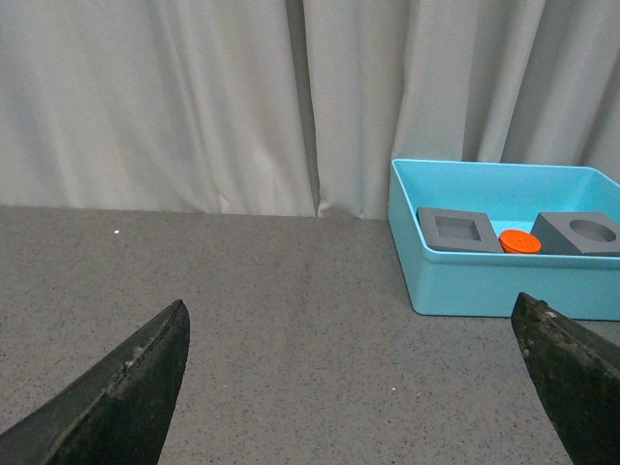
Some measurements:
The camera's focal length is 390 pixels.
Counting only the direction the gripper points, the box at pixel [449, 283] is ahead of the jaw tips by 271 mm.
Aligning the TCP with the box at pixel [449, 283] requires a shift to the right.
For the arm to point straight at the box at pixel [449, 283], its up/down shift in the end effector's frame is 194 mm down.
